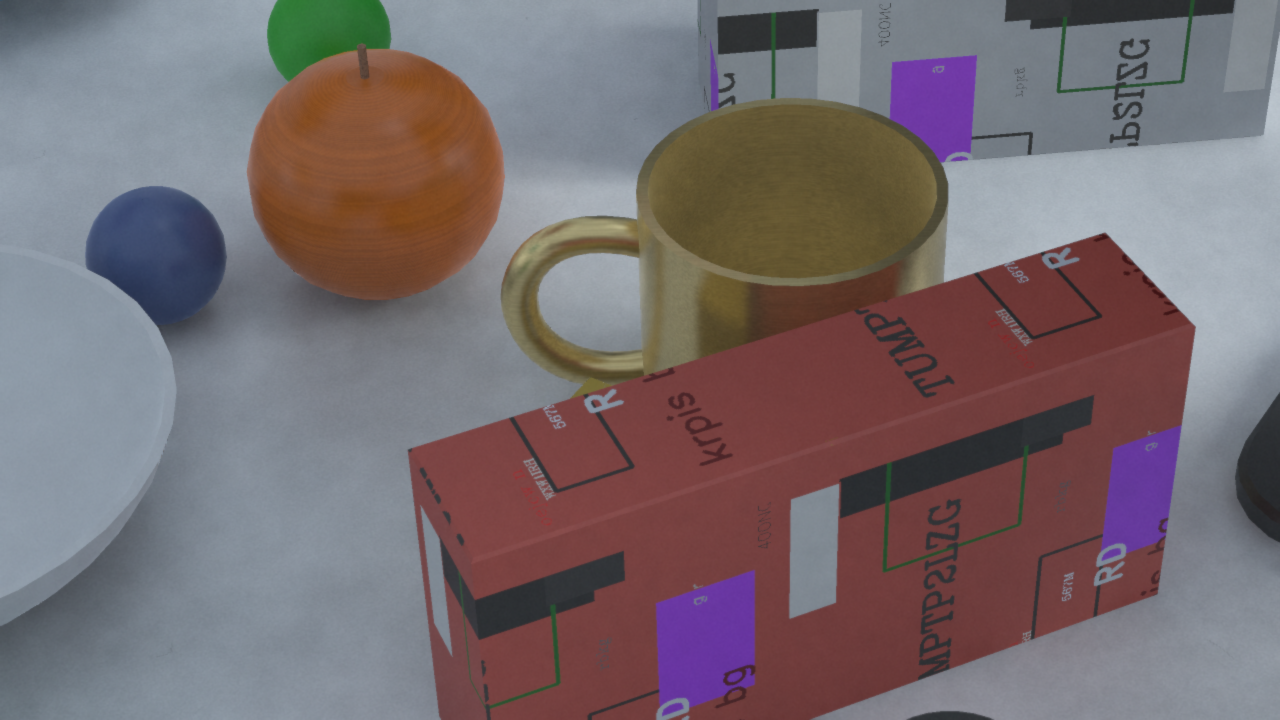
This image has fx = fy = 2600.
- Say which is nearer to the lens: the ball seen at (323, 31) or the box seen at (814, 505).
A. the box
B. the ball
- A.
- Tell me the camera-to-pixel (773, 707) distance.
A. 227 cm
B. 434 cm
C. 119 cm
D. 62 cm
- D.
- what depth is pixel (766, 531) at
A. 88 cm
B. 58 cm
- B.
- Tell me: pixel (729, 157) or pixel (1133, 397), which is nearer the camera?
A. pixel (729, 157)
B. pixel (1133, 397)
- B.
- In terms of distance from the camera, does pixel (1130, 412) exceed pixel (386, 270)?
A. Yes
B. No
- B.
